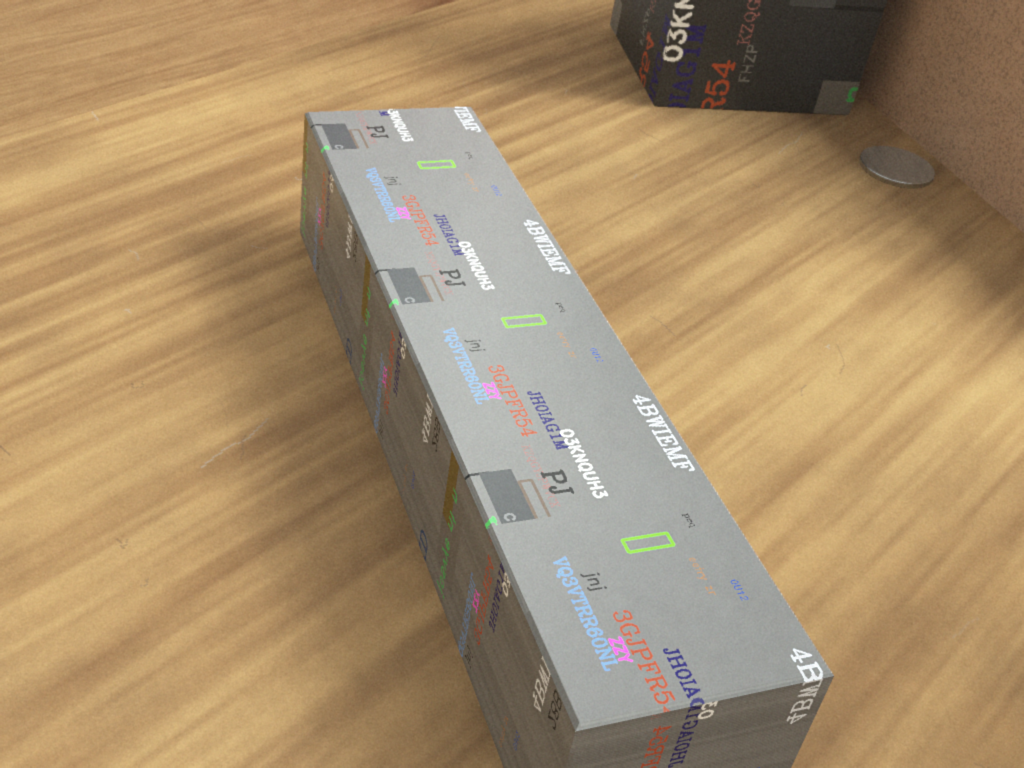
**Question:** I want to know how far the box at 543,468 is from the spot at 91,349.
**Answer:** 128 millimeters

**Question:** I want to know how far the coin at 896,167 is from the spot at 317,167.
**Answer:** 211 millimeters

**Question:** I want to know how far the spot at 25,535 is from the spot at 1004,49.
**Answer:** 329 millimeters

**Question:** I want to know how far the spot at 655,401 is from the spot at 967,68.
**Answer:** 237 millimeters

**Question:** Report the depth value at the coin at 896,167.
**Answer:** 431 millimeters

